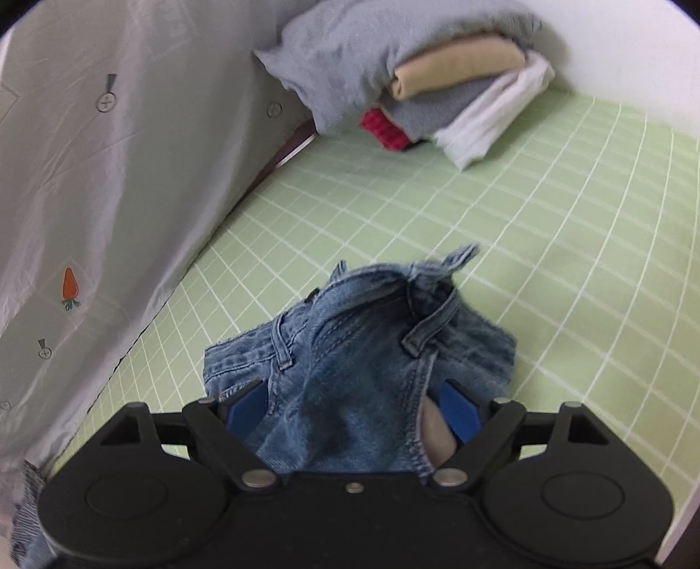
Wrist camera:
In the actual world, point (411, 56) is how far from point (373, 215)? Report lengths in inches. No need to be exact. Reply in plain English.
The estimated distance from point (373, 215) to point (411, 56) is 7 in.
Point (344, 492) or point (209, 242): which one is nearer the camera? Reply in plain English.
Between point (344, 492) and point (209, 242), the one more in the foreground is point (344, 492).
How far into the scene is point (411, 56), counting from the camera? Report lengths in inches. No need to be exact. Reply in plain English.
Point (411, 56) is at a depth of 10 in.
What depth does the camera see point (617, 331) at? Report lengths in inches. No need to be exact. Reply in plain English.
Point (617, 331) appears at a camera distance of 8 in.
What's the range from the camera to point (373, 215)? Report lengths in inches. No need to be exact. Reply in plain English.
Seen from the camera, point (373, 215) lies at a depth of 14 in.
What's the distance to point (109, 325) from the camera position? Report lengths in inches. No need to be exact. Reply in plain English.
The image puts point (109, 325) at a depth of 16 in.
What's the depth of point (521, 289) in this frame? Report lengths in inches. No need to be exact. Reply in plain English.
From the viewpoint of this photo, point (521, 289) is 10 in away.
